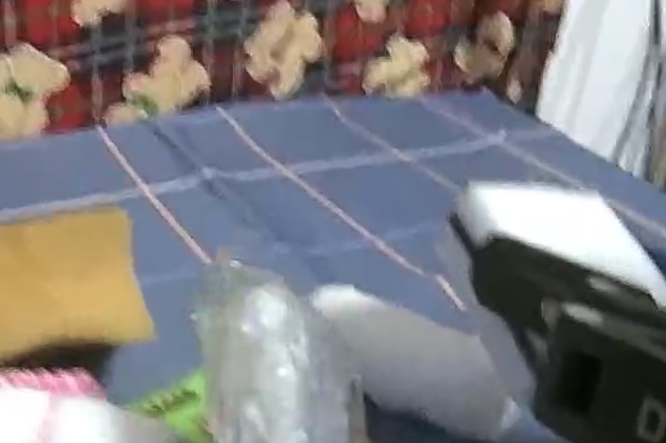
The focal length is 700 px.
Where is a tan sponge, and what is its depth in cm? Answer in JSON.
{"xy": [52, 279], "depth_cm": 19.7}
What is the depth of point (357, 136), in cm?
47.9
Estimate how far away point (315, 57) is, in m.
0.518
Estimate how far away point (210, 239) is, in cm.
33.5
